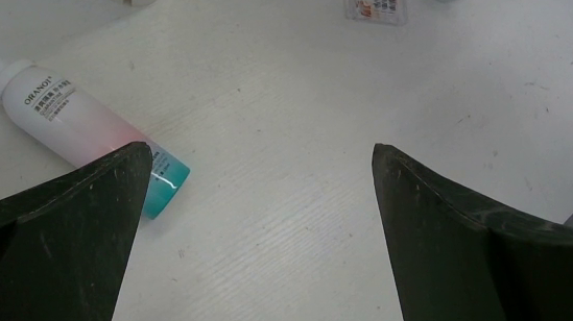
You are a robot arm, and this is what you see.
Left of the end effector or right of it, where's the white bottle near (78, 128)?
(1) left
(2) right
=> (1) left
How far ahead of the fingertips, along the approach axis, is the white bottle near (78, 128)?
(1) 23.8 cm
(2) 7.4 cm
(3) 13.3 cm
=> (2) 7.4 cm
